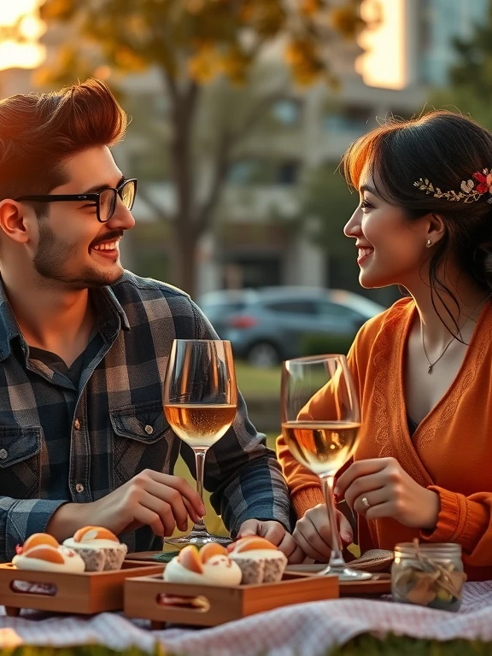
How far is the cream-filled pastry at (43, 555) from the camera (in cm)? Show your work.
Endpoints: (12, 559), (85, 565)
Physical span ~ 13.4 cm
Span in pixels = sqrt((85 - 12)**2 + (565 - 559)**2) = 73 px
Focal length ~ 1320 px
Depth = focal length * physical span / span in pixels = 1320 * 13.4 / 73 = 242.3 cm
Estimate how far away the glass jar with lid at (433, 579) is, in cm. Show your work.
Endpoints: (391, 574), (465, 574)
Physical span ~ 13.6 cm
Span in pixels = 465 - 391 = 74 px
Depth = focal length * physical span / span in pixels = 1320 * 13.6 / 74 = 242.6 cm
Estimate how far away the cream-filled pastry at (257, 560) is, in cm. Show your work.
Endpoints: (229, 557), (286, 557)
Physical span ~ 10.3 cm
Span in pixels = 286 - 229 = 57 px
Depth = focal length * physical span / span in pixels = 1320 * 10.3 / 57 = 238.5 cm
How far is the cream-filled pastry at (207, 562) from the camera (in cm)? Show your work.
Endpoints: (165, 567), (241, 573)
Physical span ~ 13.4 cm
Span in pixels = sqrt((241 - 165)**2 + (573 - 567)**2) = 76 px
Depth = focal length * physical span / span in pixels = 1320 * 13.4 / 76 = 232.7 cm
